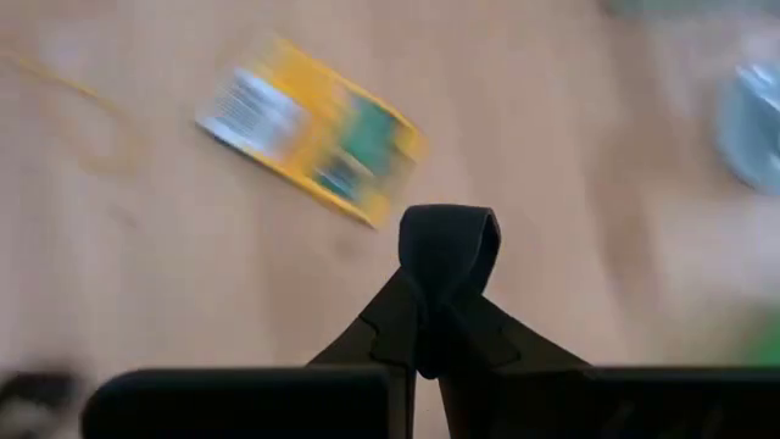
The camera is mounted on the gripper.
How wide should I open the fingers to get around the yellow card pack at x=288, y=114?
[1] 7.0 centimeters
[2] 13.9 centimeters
[1] 7.0 centimeters
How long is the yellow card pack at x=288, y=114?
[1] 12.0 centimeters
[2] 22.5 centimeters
[1] 12.0 centimeters
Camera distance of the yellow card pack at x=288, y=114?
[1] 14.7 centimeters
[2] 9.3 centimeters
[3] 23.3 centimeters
[3] 23.3 centimeters
